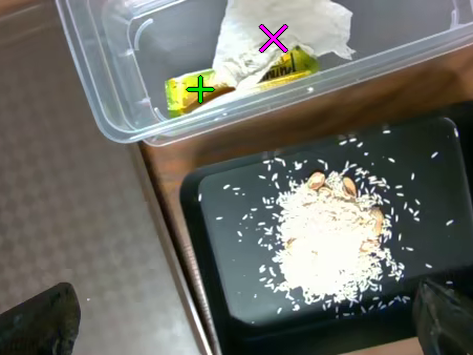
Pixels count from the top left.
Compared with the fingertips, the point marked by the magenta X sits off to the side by 0.027 m to the right.
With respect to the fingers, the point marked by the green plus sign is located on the left.
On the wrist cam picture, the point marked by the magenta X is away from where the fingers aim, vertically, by 0.067 m up.
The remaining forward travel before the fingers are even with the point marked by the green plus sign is 0.229 m.
